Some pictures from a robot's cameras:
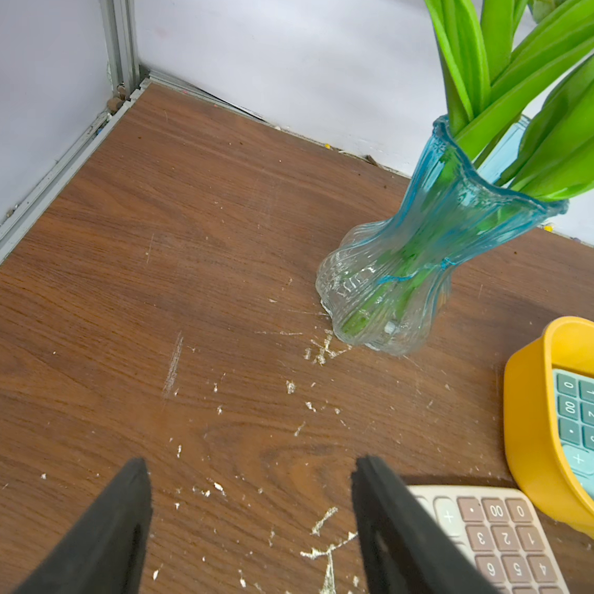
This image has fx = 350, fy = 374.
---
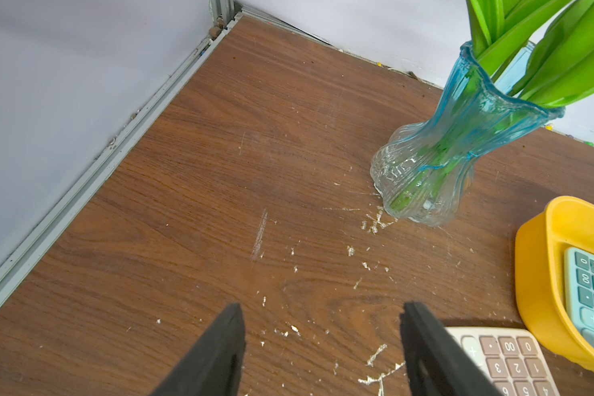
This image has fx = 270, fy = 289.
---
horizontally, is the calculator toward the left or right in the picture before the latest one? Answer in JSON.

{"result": "right"}

